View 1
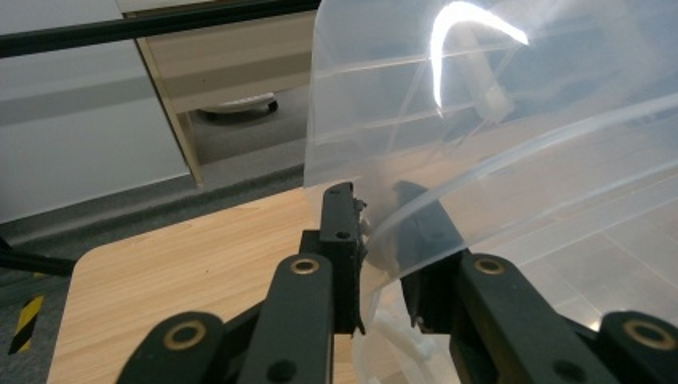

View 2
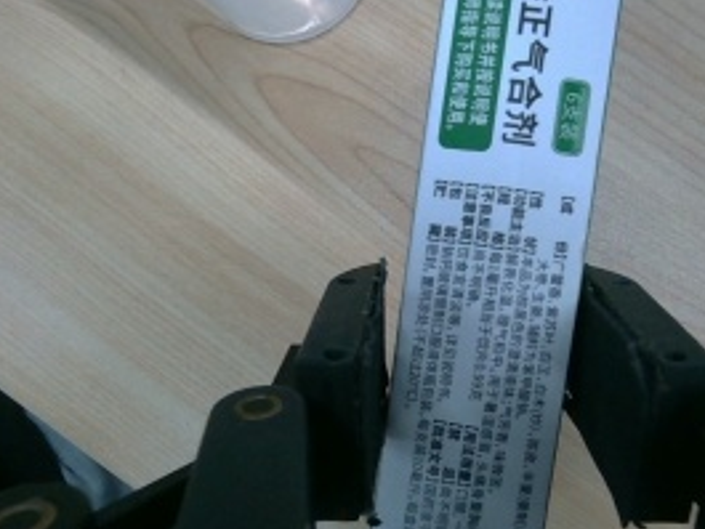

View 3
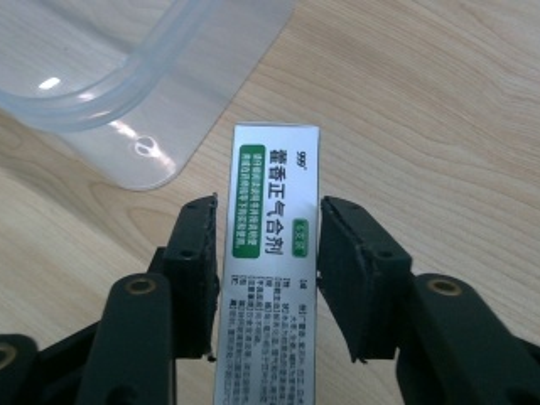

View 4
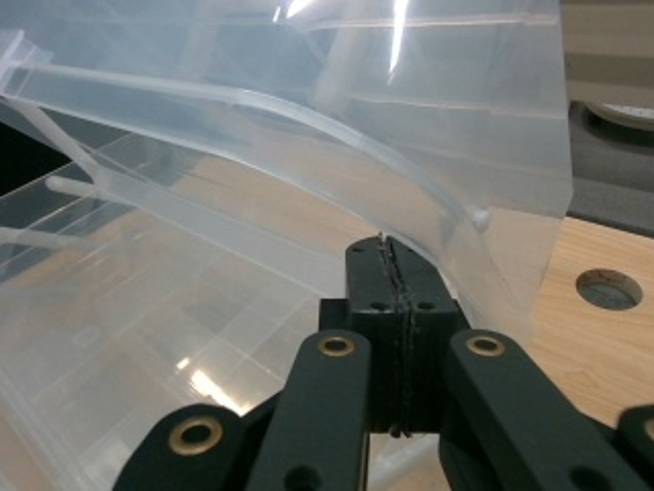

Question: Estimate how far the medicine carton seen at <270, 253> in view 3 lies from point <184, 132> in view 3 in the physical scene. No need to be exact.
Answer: 14 centimetres.

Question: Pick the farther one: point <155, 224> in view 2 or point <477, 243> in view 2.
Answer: Point <155, 224> in view 2.

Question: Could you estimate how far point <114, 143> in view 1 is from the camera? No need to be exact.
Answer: 124 centimetres.

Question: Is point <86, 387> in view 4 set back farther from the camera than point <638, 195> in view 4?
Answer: No.

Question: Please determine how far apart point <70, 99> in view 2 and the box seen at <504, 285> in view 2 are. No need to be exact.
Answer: 17 centimetres.

